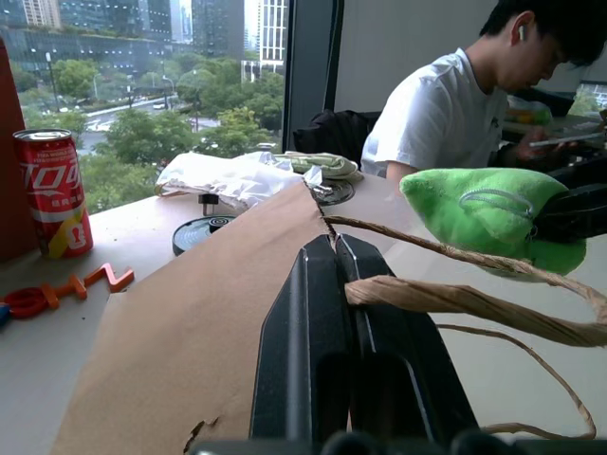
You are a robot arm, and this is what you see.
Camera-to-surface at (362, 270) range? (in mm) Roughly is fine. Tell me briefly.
Close to 72 millimetres.
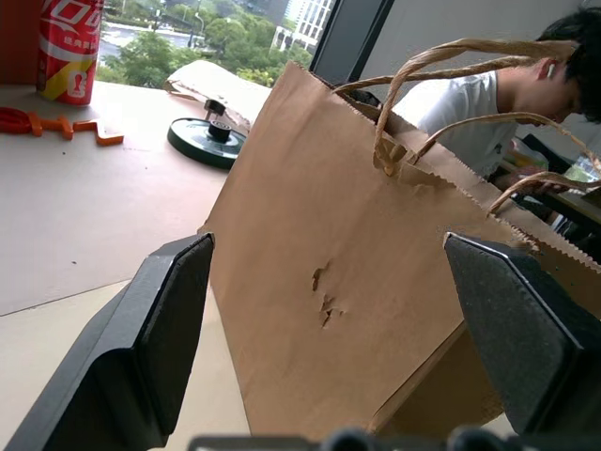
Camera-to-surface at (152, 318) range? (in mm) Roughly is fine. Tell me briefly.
Close to 65 millimetres.
